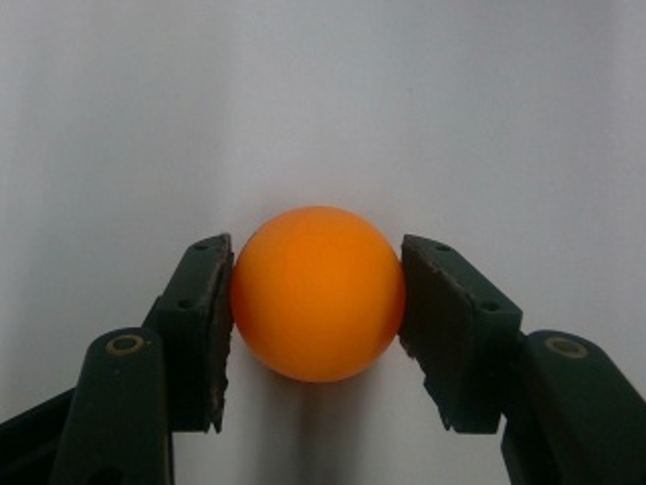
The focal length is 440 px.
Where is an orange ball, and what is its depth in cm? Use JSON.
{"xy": [317, 275], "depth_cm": 7.6}
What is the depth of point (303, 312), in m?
0.075
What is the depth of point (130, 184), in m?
0.132
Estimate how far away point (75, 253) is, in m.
0.130
